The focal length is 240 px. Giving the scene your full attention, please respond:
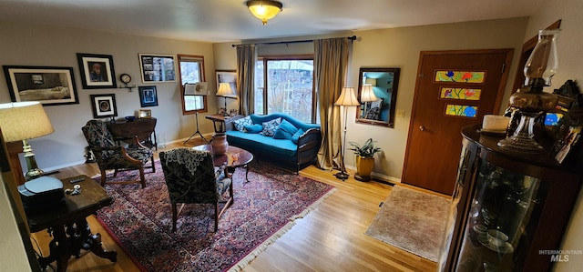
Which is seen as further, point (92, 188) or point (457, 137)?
point (457, 137)

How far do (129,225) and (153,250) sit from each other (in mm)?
614

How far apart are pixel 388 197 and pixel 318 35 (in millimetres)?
2946

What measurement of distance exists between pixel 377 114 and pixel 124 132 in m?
4.53

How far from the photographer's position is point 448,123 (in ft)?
11.0

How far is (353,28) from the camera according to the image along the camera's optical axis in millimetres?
3732

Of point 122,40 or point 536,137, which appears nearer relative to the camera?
point 536,137

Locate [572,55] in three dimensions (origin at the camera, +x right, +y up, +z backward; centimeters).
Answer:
(165, 47, -141)

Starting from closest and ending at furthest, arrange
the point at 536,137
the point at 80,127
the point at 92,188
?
the point at 536,137
the point at 92,188
the point at 80,127

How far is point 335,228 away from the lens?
9.01ft

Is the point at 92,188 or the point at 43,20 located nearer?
the point at 92,188

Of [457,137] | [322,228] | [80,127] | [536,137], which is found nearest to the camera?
[536,137]

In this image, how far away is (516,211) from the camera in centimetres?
117

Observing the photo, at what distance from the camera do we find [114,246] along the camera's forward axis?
239 centimetres

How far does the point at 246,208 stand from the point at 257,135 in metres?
2.03

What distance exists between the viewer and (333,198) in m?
3.40

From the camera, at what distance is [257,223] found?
2.78 meters

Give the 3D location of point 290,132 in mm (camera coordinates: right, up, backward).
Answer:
(-26, 70, -4625)

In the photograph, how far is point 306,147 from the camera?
4.26 meters

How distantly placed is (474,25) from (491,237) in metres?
2.84

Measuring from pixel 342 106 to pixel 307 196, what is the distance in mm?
1689

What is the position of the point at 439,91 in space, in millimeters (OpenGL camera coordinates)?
(2053, 619, -3344)

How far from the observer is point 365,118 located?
4.07m
